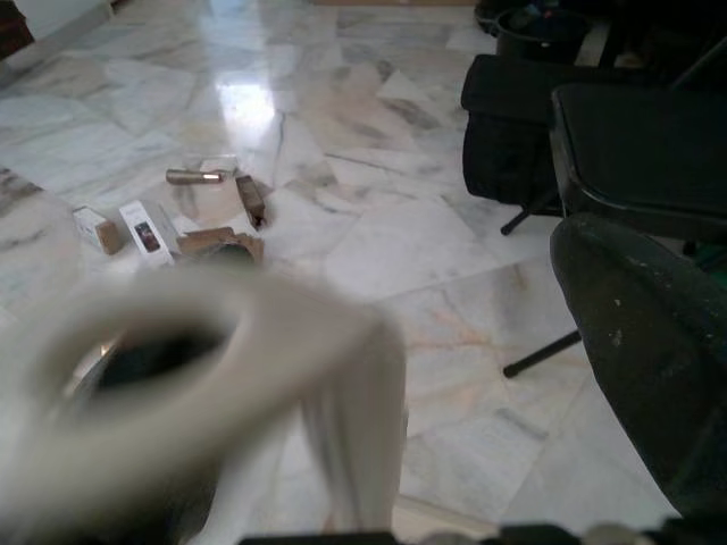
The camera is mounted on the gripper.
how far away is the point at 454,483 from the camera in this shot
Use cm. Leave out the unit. 72
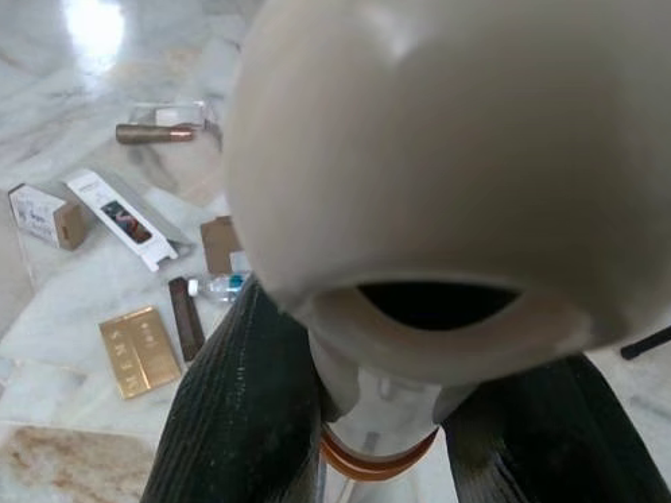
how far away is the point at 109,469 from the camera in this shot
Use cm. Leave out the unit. 73
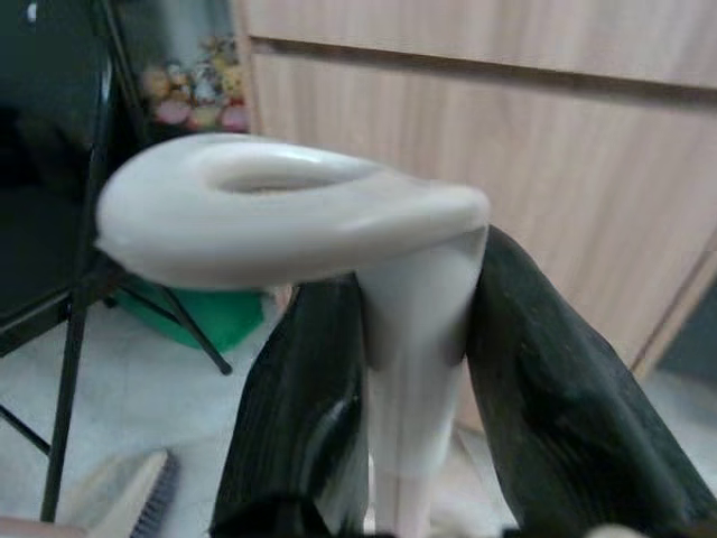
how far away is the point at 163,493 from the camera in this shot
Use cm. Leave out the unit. 79
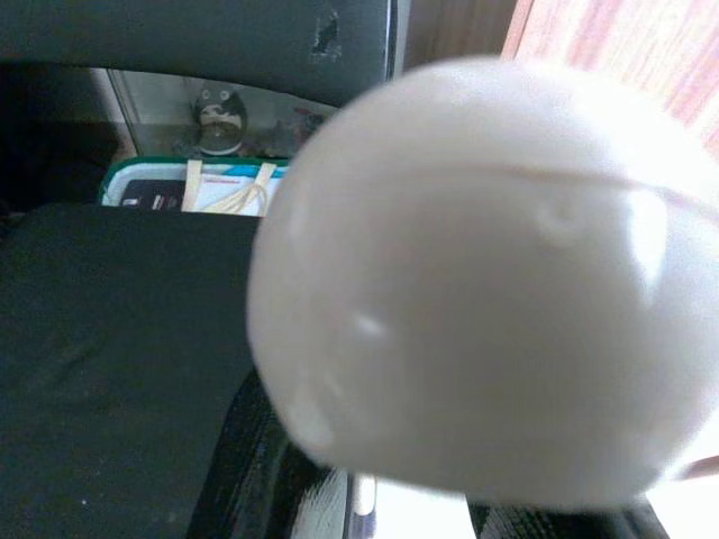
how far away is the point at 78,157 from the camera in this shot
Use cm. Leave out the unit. 79
